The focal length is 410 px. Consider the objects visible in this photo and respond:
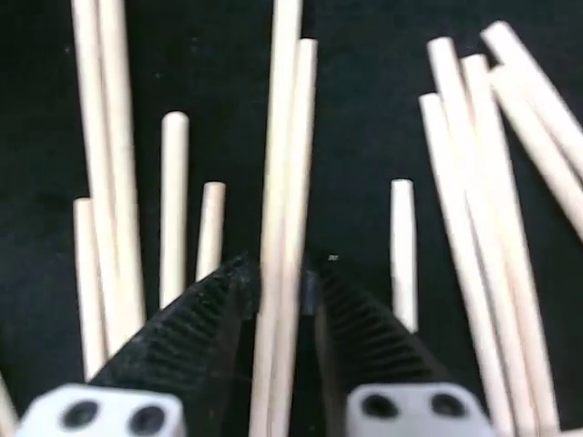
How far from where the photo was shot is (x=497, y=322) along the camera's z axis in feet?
0.405

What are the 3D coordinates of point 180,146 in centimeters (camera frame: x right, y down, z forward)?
(-3.1, -2.0, 12.2)

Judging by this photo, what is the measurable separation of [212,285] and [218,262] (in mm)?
19

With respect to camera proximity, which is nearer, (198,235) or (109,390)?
(109,390)

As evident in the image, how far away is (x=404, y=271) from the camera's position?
4.93 inches

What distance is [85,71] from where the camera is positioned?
11.8cm

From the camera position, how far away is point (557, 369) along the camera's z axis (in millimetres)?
126

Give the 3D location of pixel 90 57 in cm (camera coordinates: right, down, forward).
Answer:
(-5.5, -4.4, 11.7)

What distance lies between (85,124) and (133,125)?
14mm

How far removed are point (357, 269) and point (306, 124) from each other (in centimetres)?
4.7

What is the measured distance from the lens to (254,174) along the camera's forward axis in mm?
124

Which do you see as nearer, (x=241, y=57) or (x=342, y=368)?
(x=342, y=368)

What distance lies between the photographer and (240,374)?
137 mm

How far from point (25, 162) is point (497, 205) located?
14.1 centimetres

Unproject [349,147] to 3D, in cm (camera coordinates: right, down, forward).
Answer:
(1.8, -1.9, 11.9)

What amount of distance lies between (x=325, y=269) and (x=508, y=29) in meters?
0.079

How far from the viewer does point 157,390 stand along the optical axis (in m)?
0.081

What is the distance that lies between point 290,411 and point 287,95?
102 mm

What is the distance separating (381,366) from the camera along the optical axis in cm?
8.8

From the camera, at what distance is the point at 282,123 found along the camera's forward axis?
0.119m

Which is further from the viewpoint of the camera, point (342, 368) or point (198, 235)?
point (198, 235)
